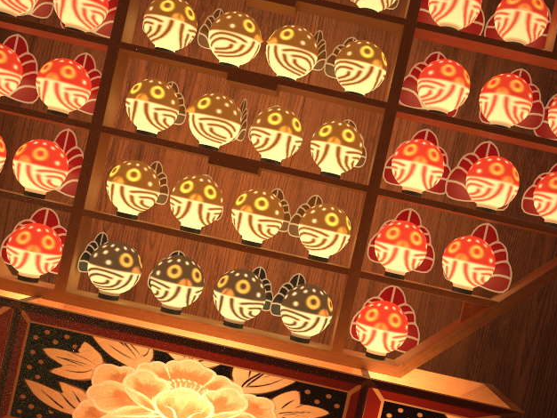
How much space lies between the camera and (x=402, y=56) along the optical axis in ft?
6.65

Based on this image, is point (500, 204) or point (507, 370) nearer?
point (500, 204)

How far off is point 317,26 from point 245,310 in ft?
3.63

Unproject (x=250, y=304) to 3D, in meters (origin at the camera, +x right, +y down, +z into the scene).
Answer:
(-0.07, 0.25, 2.03)

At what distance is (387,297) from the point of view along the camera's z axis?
2142 mm

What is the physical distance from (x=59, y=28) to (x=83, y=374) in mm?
880

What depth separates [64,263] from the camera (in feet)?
6.73

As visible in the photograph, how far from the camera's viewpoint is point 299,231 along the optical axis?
81.3 inches

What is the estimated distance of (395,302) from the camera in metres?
2.13

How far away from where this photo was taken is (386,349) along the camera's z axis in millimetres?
2028

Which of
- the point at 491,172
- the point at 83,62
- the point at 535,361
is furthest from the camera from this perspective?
the point at 535,361

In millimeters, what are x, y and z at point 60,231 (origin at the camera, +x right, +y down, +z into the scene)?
(-596, 63, 2190)

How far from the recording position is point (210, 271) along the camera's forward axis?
2.66 metres

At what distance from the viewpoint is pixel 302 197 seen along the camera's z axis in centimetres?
266

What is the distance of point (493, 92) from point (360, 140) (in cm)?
36

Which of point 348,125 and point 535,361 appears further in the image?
point 535,361

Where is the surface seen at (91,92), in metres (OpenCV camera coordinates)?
(-0.51, -0.32, 2.17)

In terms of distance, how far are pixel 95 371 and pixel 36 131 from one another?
1.09 metres

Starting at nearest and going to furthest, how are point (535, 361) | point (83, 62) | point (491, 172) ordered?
1. point (491, 172)
2. point (83, 62)
3. point (535, 361)

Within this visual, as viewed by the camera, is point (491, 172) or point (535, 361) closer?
point (491, 172)

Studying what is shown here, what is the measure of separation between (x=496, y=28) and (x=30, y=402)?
152 cm

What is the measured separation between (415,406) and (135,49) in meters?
1.14

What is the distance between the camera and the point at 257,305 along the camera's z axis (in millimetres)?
2043
